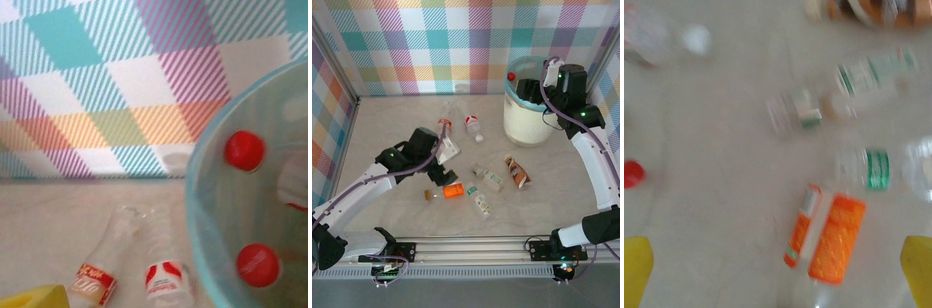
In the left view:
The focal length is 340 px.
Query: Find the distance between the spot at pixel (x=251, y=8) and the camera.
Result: 0.388m
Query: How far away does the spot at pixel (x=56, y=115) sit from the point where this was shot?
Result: 0.648m
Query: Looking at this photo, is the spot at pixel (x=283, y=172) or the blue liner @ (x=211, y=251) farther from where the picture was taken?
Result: the spot at pixel (x=283, y=172)
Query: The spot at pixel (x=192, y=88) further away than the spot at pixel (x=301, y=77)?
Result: yes
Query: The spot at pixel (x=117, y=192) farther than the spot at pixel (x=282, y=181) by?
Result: 0.400m
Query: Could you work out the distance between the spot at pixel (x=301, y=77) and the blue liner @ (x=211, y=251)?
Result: 0.174m
